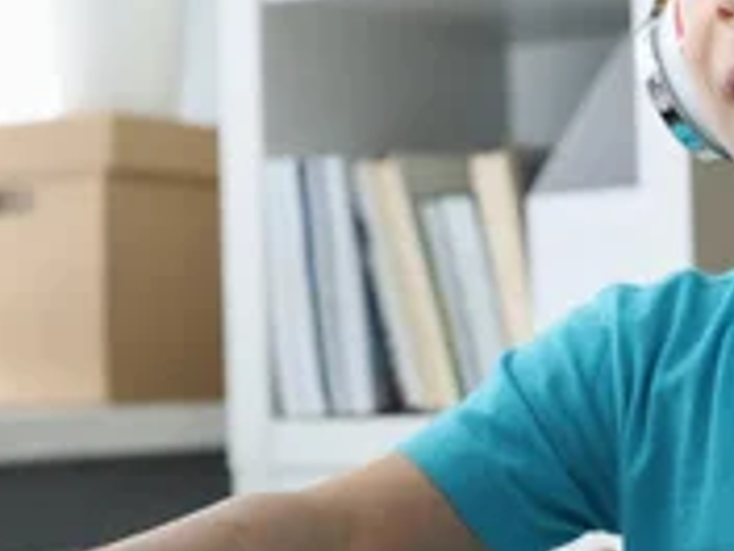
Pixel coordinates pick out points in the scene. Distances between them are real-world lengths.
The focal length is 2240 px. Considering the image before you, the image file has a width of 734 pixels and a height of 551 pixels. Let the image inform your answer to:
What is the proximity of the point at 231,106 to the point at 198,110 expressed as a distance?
1.61ft

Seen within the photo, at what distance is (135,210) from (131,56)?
0.18 metres

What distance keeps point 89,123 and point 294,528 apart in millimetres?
1093

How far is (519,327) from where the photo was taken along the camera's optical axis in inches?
76.5

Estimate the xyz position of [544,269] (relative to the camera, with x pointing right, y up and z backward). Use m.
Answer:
(0.15, 0.01, -1.86)

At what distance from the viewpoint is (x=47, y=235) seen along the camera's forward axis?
2.08 meters

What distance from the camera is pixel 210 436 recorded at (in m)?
2.16

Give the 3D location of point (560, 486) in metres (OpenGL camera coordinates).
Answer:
(0.10, -0.11, -1.12)

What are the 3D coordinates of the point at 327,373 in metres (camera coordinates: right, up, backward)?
(-0.04, -0.09, -2.05)

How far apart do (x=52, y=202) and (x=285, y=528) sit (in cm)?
112

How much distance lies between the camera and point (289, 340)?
2.06 metres

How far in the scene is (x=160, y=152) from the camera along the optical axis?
214 cm

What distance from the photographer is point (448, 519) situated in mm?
1102

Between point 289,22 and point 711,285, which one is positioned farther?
point 289,22

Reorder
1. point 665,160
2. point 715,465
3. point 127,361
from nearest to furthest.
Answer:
point 715,465 → point 665,160 → point 127,361

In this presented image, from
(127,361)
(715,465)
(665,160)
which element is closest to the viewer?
(715,465)

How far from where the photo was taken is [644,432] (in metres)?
1.12

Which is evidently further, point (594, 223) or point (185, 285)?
point (185, 285)

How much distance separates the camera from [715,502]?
1.07m

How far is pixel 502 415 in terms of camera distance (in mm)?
1119

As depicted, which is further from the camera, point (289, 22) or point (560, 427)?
point (289, 22)

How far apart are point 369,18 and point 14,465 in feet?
1.79

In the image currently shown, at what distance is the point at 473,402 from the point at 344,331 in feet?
2.97
